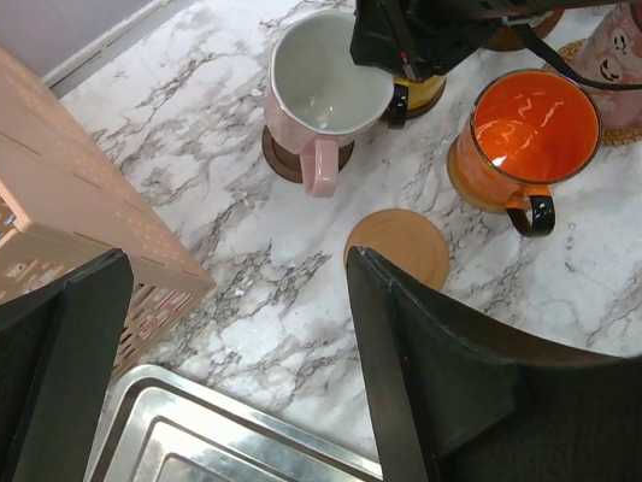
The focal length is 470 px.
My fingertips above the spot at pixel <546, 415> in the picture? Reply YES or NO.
YES.
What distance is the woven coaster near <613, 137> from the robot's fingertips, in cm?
41.4
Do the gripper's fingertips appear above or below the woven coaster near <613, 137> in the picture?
Below.
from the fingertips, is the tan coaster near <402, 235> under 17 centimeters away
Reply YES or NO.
NO.
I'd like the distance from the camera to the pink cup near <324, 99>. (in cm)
35.6
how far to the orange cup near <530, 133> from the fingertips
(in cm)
36.3
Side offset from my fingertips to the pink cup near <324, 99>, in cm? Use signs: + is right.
5.7
